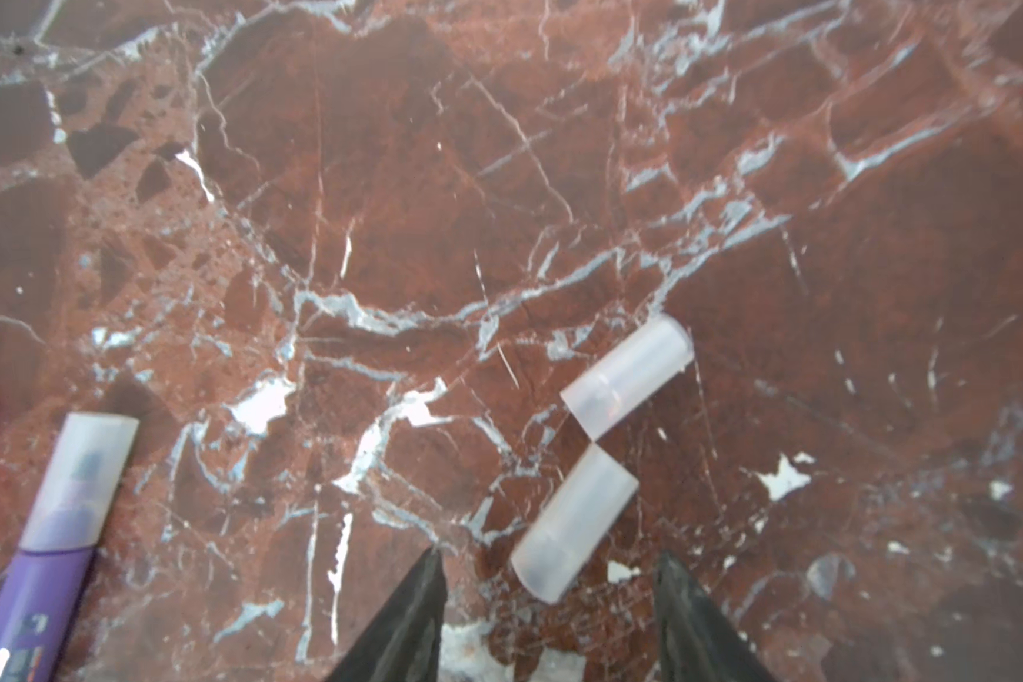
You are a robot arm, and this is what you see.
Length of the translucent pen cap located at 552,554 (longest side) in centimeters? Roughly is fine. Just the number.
4
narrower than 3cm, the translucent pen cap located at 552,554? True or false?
true
